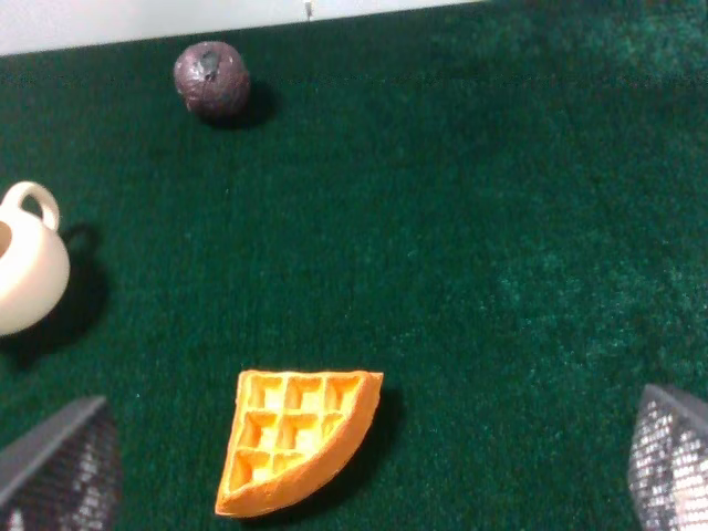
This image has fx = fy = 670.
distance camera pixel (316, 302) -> around 45.5 cm
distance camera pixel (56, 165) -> around 54.8 cm
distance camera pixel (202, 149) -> around 54.7 cm
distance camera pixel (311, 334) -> around 44.1 cm
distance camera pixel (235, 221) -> around 50.1 cm
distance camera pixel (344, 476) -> around 38.7 cm
